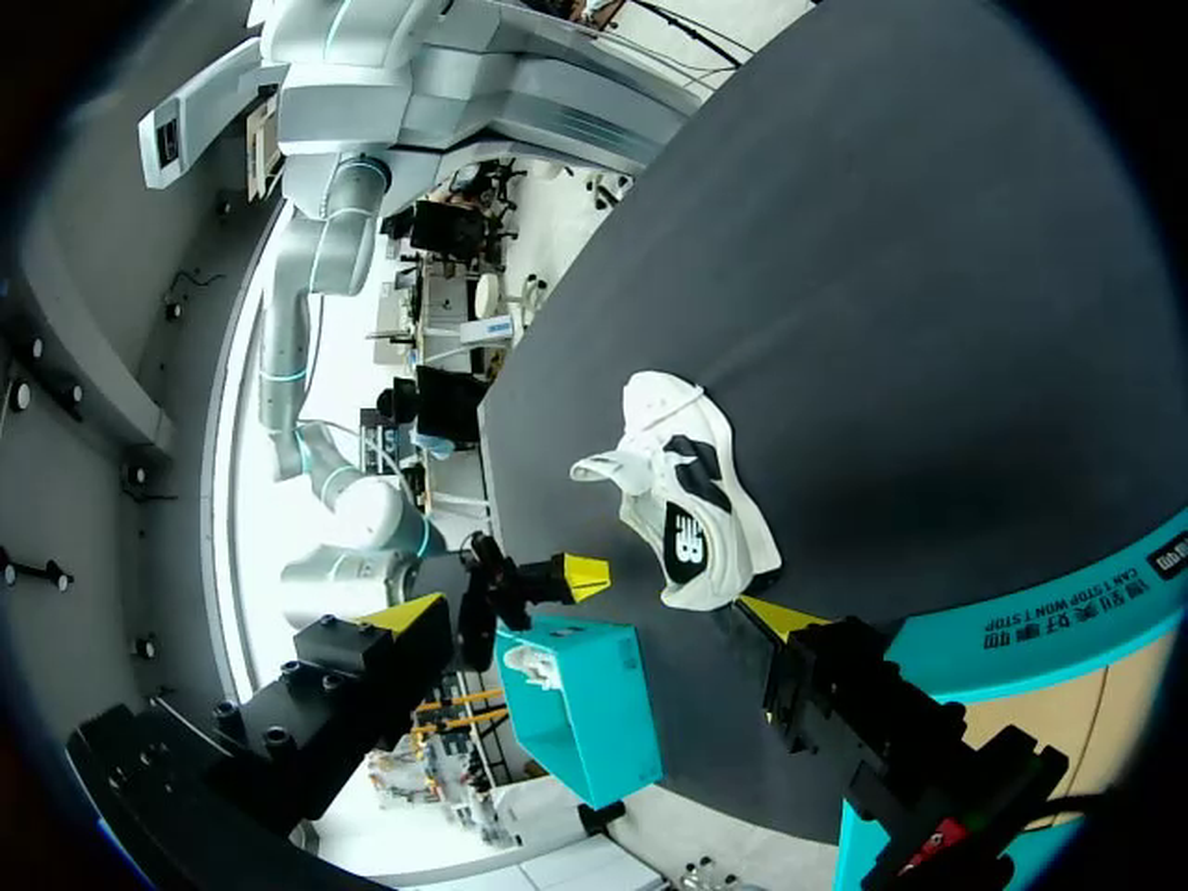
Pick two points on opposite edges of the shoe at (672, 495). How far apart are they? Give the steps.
Actual size ≈ 13.3 cm
Opposite edges: (631, 526), (732, 452)
Size in the image = √((732 - 631)² + (526 - 452)²) = 125 px
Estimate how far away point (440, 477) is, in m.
3.227
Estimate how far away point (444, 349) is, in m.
3.149
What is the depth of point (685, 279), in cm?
45.2
